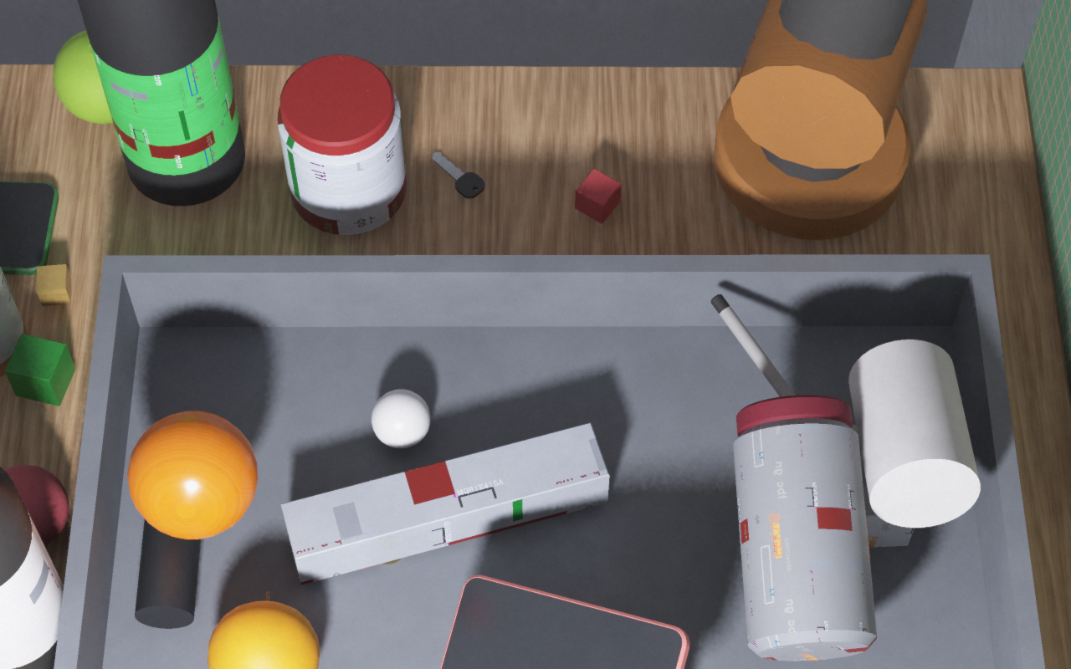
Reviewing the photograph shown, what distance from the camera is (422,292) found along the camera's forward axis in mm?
1423

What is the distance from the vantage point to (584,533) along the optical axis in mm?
1382

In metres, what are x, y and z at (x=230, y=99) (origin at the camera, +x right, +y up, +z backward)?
(-0.216, 0.166, -1.468)

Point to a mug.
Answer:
[913, 434]

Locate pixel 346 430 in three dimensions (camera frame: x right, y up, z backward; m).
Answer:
(-0.129, -0.066, -1.421)

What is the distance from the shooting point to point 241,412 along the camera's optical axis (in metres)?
1.428

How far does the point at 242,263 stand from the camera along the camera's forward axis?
140.4 centimetres

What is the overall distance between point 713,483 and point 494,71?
38.2cm

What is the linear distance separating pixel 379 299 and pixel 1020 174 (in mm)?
486

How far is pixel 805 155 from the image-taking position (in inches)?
56.43

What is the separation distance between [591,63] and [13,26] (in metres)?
0.519

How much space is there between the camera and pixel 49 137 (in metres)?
1.549

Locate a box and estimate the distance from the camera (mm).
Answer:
[446,503], 1343 mm

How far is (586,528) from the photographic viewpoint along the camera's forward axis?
138.4 centimetres

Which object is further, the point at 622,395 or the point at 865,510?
the point at 622,395

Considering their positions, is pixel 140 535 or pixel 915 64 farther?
pixel 915 64

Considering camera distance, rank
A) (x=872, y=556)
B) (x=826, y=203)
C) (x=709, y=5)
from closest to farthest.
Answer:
(x=872, y=556) → (x=826, y=203) → (x=709, y=5)

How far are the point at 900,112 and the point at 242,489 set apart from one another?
1.858ft

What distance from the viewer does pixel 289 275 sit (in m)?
1.404
